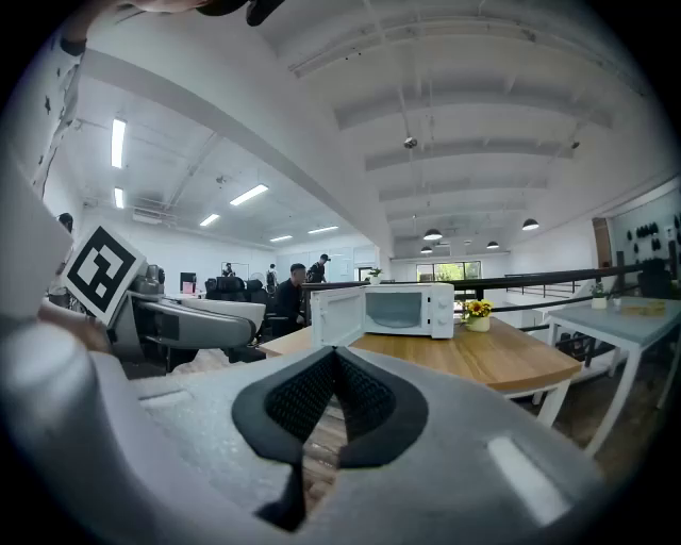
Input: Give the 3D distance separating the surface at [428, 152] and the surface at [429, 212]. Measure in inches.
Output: around 93.9 in
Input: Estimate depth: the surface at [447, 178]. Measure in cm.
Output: around 343.0 cm
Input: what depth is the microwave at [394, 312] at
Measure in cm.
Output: around 98.6 cm
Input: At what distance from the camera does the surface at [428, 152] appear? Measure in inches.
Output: around 109.3 in
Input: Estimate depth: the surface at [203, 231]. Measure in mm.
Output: around 4462 mm
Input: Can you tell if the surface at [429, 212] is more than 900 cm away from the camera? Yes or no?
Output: no
